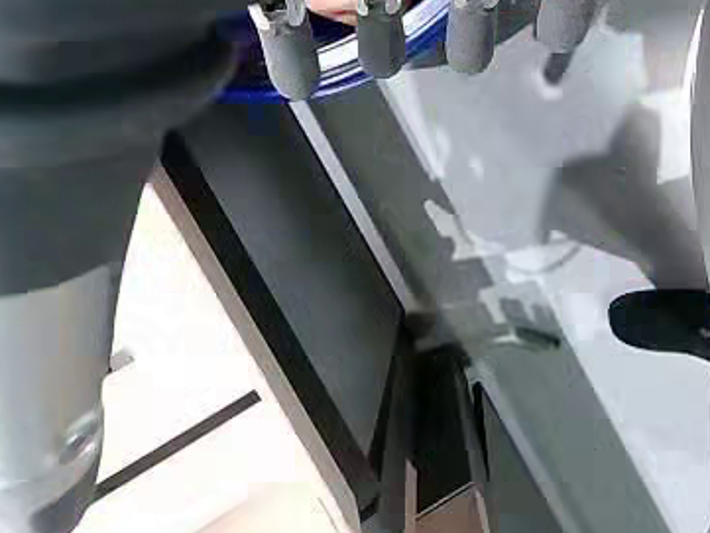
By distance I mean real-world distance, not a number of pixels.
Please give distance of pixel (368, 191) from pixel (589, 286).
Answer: 276 millimeters
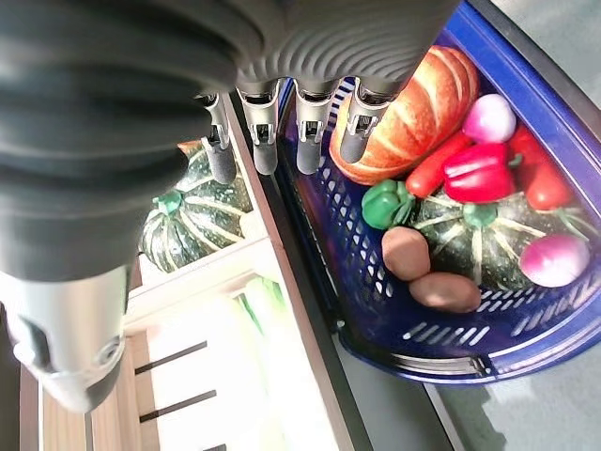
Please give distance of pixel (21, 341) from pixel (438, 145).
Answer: 493 millimeters
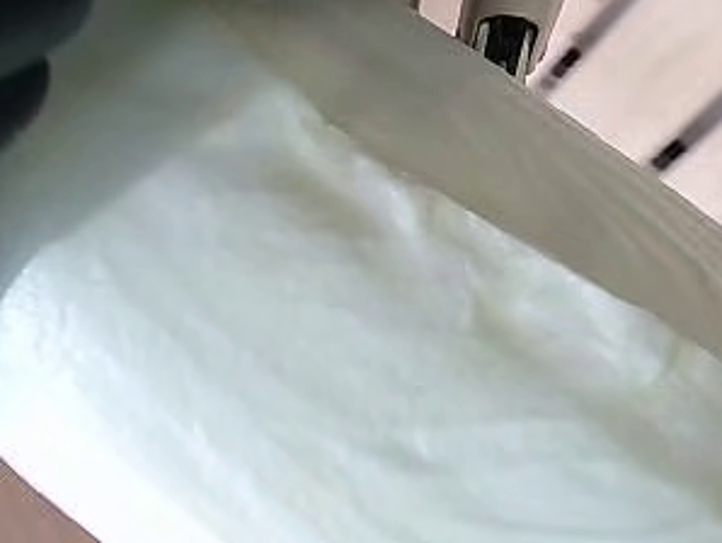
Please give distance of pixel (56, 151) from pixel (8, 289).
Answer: 16 millimeters
